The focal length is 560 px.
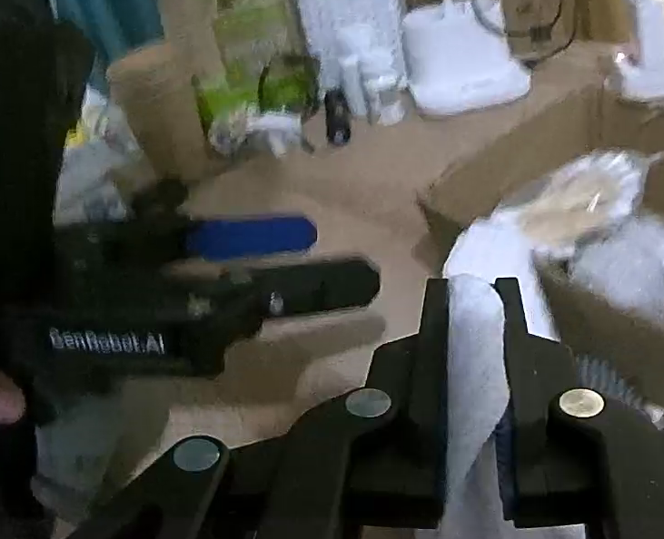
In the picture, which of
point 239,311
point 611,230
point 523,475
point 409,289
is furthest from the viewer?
point 409,289

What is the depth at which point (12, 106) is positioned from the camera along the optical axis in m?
0.14

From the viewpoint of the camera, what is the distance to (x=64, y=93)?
17.4cm

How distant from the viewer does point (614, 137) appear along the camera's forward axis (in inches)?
10.37

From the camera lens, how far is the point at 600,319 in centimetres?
15.9

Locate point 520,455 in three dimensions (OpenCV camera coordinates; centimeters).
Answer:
(2.7, 3.0, 8.0)

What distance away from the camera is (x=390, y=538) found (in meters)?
0.19

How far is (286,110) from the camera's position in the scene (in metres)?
0.53

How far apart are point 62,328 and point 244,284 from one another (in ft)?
0.19

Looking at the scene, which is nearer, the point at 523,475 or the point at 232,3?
the point at 523,475

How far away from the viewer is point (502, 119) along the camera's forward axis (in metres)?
0.42

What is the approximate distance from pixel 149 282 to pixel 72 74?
0.280 ft

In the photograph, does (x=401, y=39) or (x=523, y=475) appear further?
(x=401, y=39)

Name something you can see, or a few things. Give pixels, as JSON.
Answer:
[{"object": "white paper towel", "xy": [478, 507]}]

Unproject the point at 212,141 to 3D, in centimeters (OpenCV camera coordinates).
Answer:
(-11.3, -11.3, 50.2)

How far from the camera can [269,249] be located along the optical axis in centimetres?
25.9

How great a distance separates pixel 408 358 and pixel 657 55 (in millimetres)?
375

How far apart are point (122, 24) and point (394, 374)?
30.00 inches
